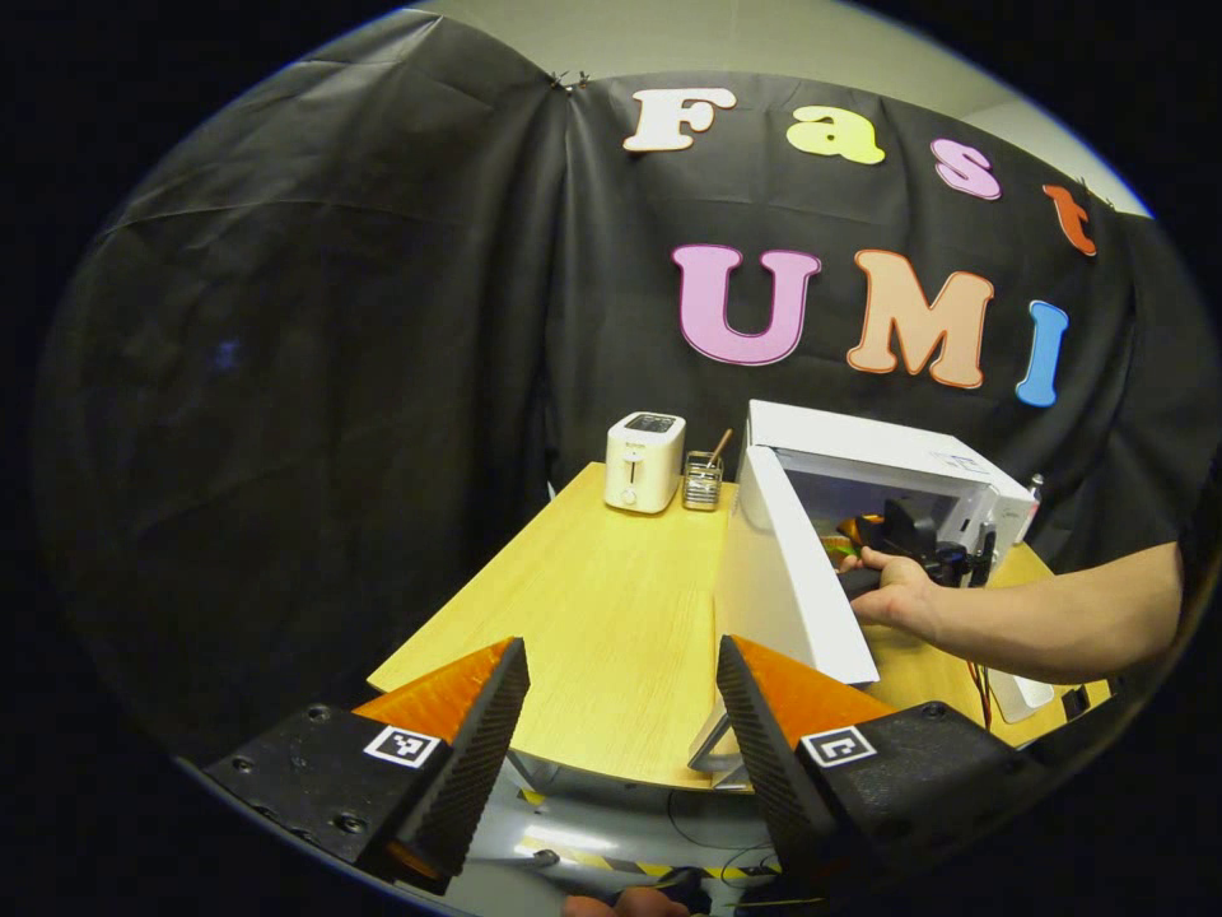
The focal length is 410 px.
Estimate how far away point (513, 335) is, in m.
0.806
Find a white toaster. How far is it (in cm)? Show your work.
Pixel: (646, 437)
Opposite edges: (606, 458), (680, 465)
Apparent size = sqrt((680 - 606)^2 + (465 - 458)^2) = 74 px
Physical size ≈ 12.9 cm
Distance = focal length * physical size / apparent size = 410 * 12.9 / 74 = 71.5 cm
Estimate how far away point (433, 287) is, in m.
0.554
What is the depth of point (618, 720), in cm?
32.3
